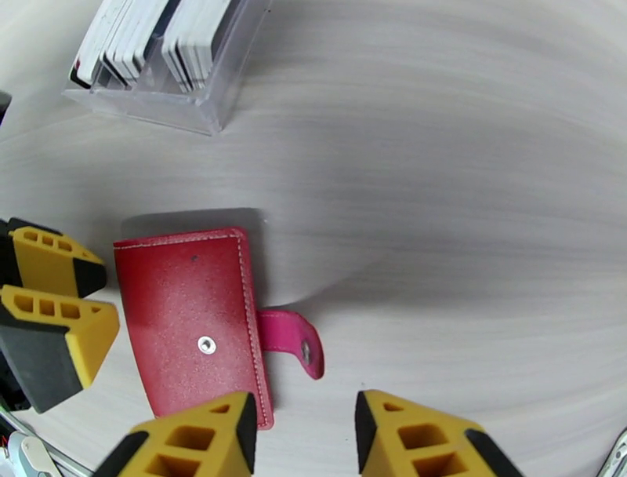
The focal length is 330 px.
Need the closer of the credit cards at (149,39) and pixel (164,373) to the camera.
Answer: Between the credit cards at (149,39) and pixel (164,373), the one that comes first in depth is the credit cards at (149,39).
